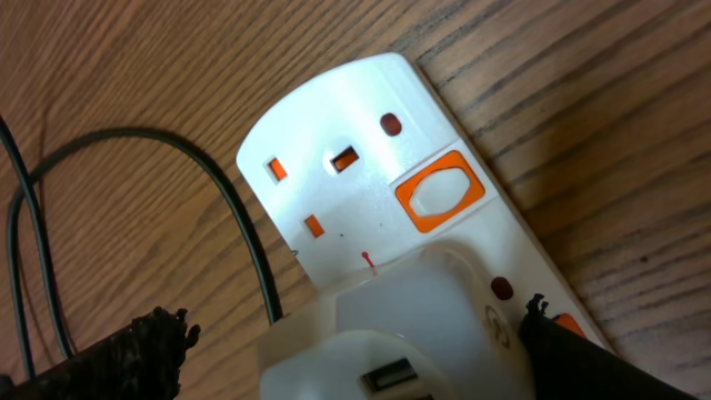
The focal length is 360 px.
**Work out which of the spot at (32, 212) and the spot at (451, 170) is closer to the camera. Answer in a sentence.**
Depth-wise, of the spot at (32, 212) and the spot at (451, 170), the nearer is the spot at (451, 170).

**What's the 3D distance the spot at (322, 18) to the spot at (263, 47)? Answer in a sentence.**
The distance separating the spot at (322, 18) and the spot at (263, 47) is roughly 2.7 cm.

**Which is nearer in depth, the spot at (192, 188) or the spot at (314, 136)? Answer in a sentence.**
Depth-wise, of the spot at (192, 188) and the spot at (314, 136), the nearer is the spot at (314, 136).

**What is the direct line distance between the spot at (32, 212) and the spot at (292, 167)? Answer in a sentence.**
The spot at (32, 212) and the spot at (292, 167) sit about 20.1 cm from each other.

